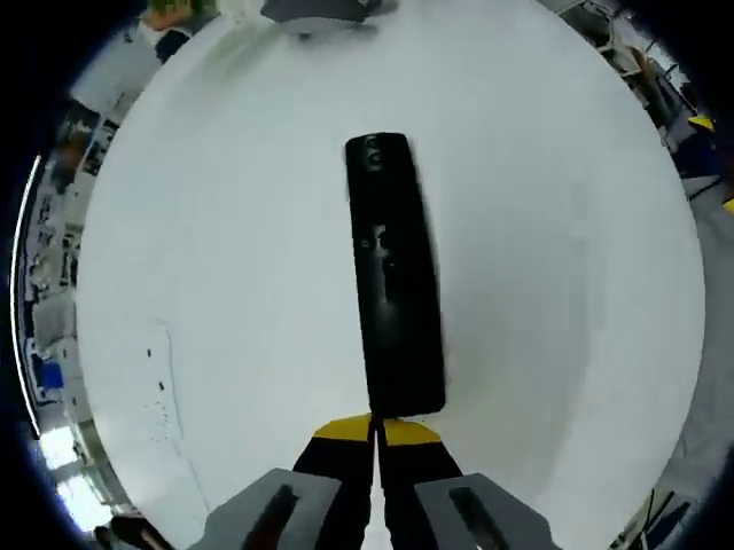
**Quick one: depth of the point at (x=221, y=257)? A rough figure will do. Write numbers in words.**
Thirteen centimetres.

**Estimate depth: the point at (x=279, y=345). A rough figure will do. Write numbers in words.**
Thirteen centimetres.

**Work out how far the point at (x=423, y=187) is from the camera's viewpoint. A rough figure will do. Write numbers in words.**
Thirteen centimetres.

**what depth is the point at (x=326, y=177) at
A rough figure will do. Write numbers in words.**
Thirteen centimetres.

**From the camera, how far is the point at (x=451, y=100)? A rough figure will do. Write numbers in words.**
Thirteen centimetres.

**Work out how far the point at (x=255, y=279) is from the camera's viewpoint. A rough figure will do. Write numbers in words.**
Thirteen centimetres.

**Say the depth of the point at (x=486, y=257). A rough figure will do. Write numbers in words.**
Twelve centimetres.

